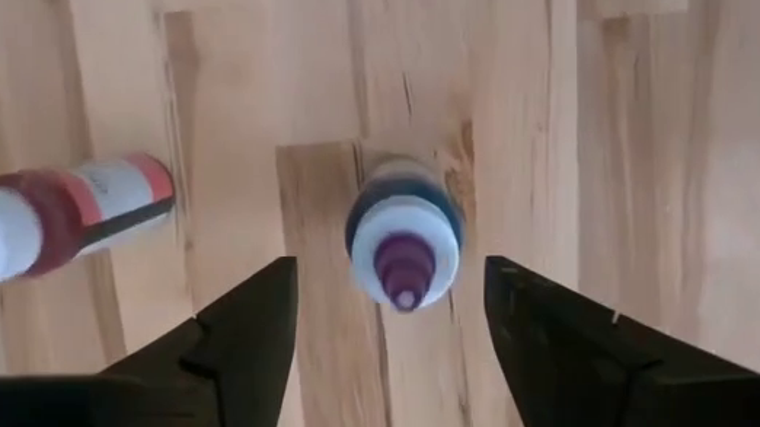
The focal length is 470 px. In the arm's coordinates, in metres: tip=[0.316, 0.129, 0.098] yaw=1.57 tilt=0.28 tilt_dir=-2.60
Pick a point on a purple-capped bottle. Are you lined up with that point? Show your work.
Purple-capped bottle: pixel (404, 220)
Spot straight below the gripper: (396, 274)
Error right in the image ≈ 0.001 m
Error up in the image ≈ 0.012 m
Image right, in the arm's axes = (cos(yaw), sin(yaw)) = (cos(1.57), sin(1.57)) = (0.001, 1.000)
Image up, in the arm's axes = (-sin(yaw), cos(yaw)) = (-1.000, 0.001)
Move = error right × image right + error up × image up = 0.001 × (0.001, 1.000) + 0.012 × (-1.000, 0.001) = (-0.012, 0.001) m
Goal = tip + move = (0.316, 0.129) + (-0.012, 0.001) = (0.304, 0.130) m
Length of the move = √((-0.012)² + 0.001²) = 0.012 m
Lined up (within 0.02 m)? 0.012 < 0.02, so yes
